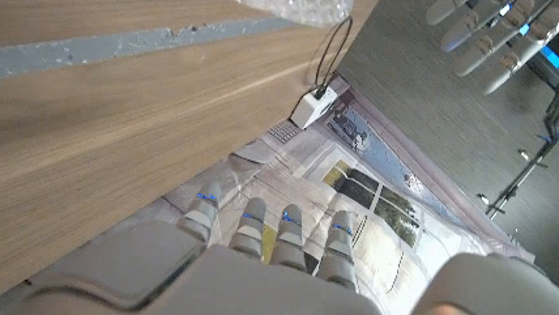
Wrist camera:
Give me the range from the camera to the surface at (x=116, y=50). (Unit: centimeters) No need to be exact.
24 cm.
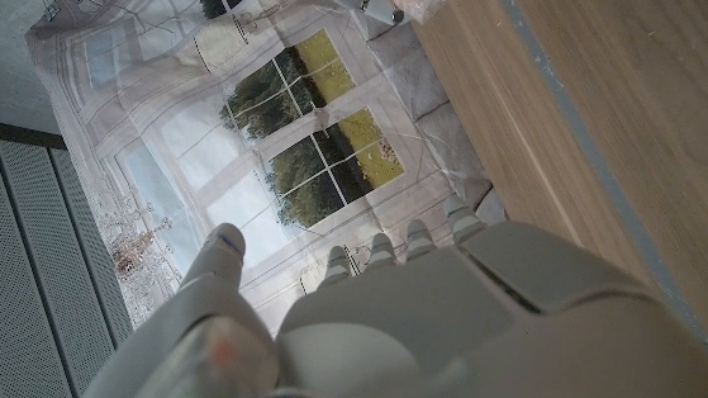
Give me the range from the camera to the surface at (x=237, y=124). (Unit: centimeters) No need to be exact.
56 cm.
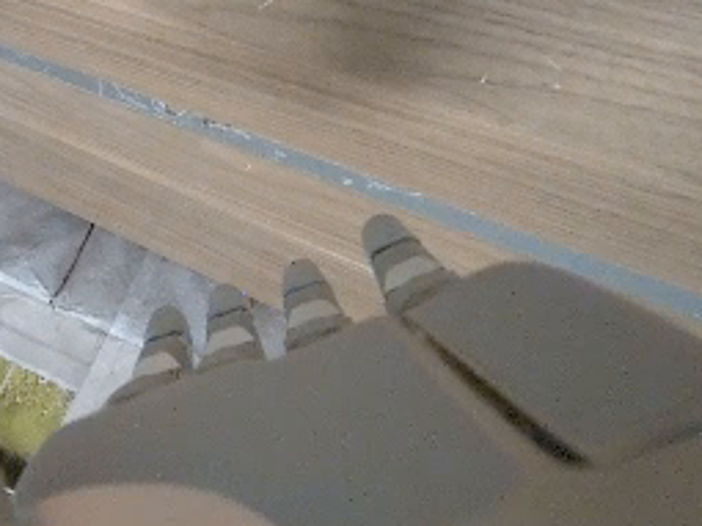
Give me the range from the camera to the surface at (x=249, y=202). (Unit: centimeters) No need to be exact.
40 cm.
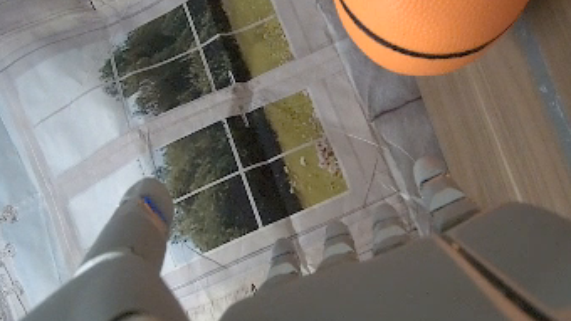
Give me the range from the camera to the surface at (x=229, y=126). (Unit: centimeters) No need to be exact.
51 cm.
